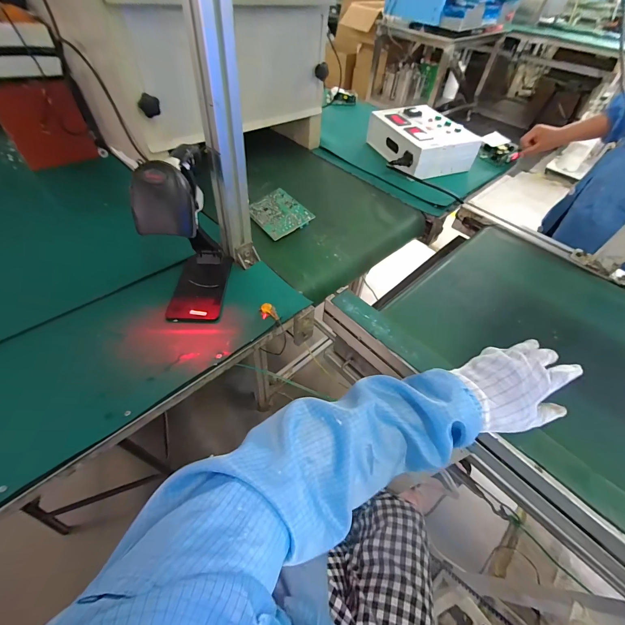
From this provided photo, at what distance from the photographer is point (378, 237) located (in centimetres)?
62.9

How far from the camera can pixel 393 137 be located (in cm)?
79.7

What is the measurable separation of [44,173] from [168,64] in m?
0.47

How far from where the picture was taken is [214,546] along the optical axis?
18.8 centimetres

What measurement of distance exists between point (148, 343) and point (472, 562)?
1106mm

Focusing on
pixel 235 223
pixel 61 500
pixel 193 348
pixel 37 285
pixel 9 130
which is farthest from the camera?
pixel 61 500

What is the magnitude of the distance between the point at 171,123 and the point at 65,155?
1.281 ft

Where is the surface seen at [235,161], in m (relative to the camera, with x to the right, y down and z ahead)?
(-0.112, -0.219, 0.435)

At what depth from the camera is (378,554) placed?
20.02 inches

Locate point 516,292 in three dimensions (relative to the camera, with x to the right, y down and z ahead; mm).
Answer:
(356, -34, 522)

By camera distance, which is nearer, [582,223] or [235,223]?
[235,223]

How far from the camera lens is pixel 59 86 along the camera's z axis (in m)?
0.67

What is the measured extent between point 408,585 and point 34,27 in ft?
4.18

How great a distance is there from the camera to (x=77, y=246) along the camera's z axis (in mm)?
706

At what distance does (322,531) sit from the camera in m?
0.26

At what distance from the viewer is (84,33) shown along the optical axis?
551 millimetres

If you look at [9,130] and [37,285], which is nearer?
[37,285]

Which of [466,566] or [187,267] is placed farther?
[466,566]

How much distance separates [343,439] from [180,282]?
1.213 feet

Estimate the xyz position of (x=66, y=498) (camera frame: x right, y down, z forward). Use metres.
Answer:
(-0.755, 0.572, 0.918)

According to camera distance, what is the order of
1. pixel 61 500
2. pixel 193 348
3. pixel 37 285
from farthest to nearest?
pixel 61 500
pixel 37 285
pixel 193 348

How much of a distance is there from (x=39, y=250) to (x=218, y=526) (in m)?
0.67

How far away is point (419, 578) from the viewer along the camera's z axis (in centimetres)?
48.6
